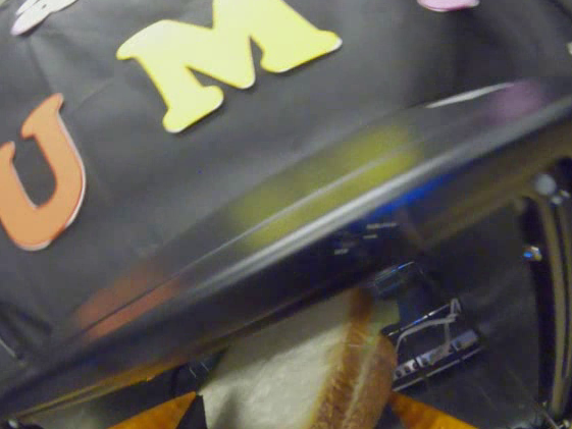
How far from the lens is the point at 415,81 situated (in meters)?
0.49

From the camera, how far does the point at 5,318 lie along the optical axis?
0.53 meters

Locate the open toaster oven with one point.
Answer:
[440, 233]

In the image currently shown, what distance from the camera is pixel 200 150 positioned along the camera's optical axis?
1.665 ft

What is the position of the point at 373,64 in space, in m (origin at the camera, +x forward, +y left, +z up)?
(0.493, -0.141, 0.294)

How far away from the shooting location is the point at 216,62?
20.34 inches

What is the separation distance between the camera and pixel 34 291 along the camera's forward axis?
0.52m

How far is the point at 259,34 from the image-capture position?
516 millimetres

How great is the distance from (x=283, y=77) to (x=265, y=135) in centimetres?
11.9

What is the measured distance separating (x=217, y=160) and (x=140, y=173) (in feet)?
0.44

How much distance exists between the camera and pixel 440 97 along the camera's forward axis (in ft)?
1.60

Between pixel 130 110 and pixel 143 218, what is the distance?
22.6 centimetres

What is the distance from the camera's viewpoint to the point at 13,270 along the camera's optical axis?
0.52m

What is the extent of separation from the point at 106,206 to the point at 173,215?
131 mm

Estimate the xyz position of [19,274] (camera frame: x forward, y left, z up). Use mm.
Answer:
(523, 553, -108)
